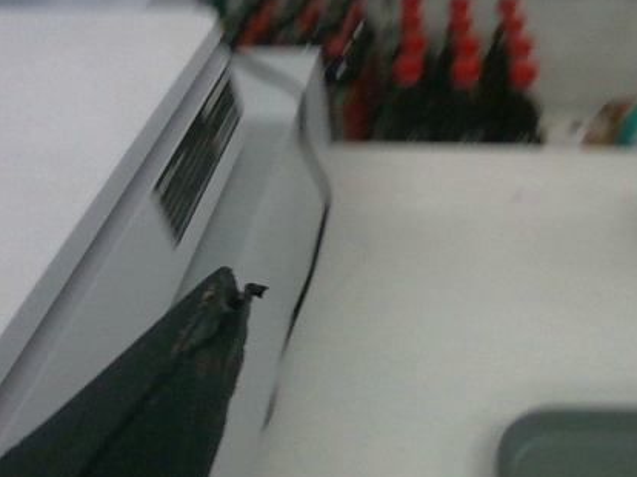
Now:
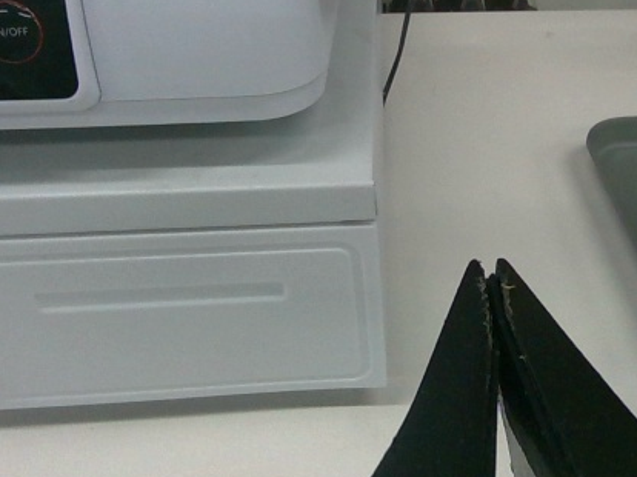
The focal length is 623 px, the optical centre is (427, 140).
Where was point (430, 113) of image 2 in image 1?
[341, 343]
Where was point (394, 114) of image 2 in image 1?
[299, 343]
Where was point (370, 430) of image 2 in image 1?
out of view
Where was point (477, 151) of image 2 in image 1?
[376, 426]
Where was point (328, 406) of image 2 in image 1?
out of view
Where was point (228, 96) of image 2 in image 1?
out of view
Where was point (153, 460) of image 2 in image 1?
out of view
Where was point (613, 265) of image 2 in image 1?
out of view
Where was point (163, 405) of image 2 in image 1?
out of view
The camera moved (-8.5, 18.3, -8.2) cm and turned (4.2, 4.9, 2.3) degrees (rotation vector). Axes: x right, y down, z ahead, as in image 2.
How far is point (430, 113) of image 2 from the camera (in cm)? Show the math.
Same point in image 1: (341, 343)
Lens distortion: small
Without the rotation = (341, 343) rotated by (-4.2, -4.9, -2.3) degrees = (292, 403)
Shift in y = 403 - 113 = 290 px
Pixels from centre = 403 - 140 = 263 px
Depth = (focal length * move down - pixels from centre * move ahead) / shift = (623 * 18.3 - 263 * (-8.2)) / 290 = (11400.9 - (-2156.6)) / 290 = 13557.5 / 290 = 46.8 cm
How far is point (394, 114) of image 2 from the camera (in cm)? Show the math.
Same point in image 1: (299, 343)
Lens distortion: small
Without the rotation = (299, 343) rotated by (-4.2, -4.9, -2.3) degrees = (248, 406)
Shift in y = 406 - 114 = 292 px
Pixels from centre = 406 - 140 = 266 px
Depth = (focal length * move down - pixels from centre * move ahead) / shift = (623 * 18.3 - 266 * (-8.2)) / 292 = (11400.9 - (-2181.2)) / 292 = 13582.1 / 292 = 46.5 cm
